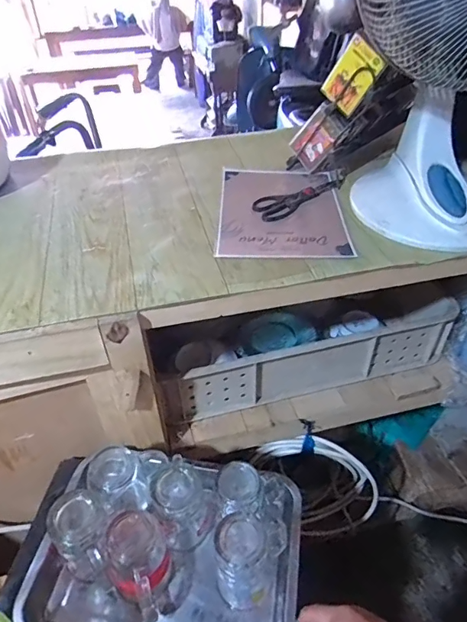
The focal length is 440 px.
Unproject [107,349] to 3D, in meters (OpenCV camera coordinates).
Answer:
(-0.171, 0.051, 0.603)

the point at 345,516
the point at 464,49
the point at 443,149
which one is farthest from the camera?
the point at 345,516

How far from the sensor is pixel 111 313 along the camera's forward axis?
584mm

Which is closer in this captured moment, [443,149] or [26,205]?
[443,149]

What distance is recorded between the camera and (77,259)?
0.68m

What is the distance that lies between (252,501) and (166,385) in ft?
0.93

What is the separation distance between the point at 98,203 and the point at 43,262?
18.9cm

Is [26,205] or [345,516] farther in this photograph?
[345,516]

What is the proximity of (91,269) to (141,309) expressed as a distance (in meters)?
0.13

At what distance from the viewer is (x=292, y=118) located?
2.64 metres

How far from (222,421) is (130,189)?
0.47 meters

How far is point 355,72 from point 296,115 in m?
2.08

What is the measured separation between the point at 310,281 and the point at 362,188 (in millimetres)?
271

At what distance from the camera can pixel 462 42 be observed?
55.9 centimetres

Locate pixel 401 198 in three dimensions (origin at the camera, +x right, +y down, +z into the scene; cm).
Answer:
(27.9, -18.8, 73.5)

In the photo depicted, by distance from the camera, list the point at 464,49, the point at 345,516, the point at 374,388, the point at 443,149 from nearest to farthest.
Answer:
the point at 464,49
the point at 443,149
the point at 374,388
the point at 345,516

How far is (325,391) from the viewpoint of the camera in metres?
0.88

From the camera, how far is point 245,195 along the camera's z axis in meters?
0.81

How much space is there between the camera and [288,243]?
69.2cm

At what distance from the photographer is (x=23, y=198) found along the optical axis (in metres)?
0.84

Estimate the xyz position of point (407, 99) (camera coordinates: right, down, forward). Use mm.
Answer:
(320, -390, 809)

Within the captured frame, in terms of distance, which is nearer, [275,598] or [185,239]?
[275,598]

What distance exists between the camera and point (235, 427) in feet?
2.75
